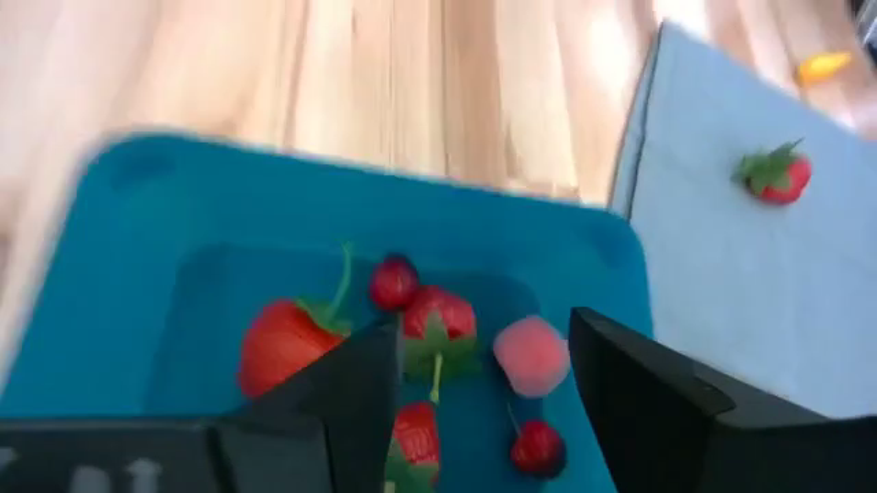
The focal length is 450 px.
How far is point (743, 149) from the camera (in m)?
0.302
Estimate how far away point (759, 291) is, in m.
0.263
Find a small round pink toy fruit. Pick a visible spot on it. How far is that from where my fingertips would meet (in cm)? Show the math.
Where the fingertips would meet: at (484, 328), depth: about 11.0 cm
Small round pink toy fruit: at (530, 351), depth: about 18.3 cm
Forward = object depth - fingertip depth = 18.3 - 11.0 = 7.3 cm
Right of the fingertips: about 2.6 cm
Down from the fingertips: about 2.2 cm
Straight-line distance = sqrt(forward^2 + right^2 + down^2) = sqrt(7.3^2 + 2.6^2 + 2.2^2) = 8.1 cm
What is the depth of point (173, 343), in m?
0.172
